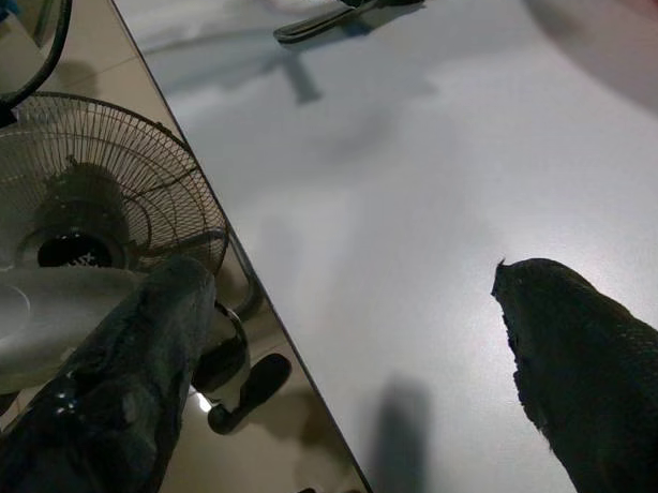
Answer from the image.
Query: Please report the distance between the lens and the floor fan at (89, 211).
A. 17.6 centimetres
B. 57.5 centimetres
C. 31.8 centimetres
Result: B
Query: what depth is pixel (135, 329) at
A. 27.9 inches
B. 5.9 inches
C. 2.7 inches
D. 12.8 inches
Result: C
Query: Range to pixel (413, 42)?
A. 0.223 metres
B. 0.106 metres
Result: A
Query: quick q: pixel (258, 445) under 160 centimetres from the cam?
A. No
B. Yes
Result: B
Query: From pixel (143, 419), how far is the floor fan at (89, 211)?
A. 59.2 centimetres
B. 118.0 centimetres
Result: A
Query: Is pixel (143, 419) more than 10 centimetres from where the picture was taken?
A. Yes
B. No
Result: B
